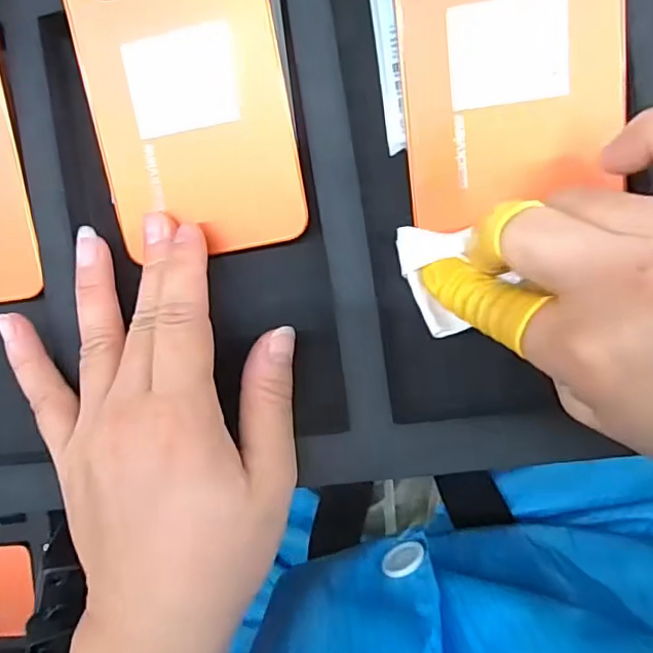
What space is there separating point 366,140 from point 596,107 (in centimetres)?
8.3

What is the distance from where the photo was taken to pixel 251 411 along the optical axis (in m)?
0.21

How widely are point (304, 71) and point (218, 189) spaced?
0.06m

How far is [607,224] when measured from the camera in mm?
174

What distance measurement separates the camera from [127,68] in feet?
0.68

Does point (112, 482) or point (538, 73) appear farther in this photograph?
point (538, 73)

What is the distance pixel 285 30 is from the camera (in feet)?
0.69

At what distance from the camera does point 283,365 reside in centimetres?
21.6

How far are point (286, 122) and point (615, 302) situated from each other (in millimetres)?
129

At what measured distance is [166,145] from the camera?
215 millimetres

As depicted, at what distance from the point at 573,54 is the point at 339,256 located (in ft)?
0.36

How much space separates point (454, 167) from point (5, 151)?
0.18 metres

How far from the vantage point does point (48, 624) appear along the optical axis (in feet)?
0.72

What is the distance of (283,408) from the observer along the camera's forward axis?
0.699 feet

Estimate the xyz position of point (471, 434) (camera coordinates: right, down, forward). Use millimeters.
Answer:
(53, 40, 225)

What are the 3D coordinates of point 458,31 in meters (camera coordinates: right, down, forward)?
(0.046, -0.108, 0.208)

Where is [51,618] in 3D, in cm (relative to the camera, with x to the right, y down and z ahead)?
(-11.0, 11.5, 22.1)

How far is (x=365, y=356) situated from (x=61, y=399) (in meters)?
0.12

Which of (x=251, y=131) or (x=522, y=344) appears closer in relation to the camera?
(x=522, y=344)

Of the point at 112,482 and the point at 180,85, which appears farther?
the point at 180,85

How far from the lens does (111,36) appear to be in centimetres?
20.5
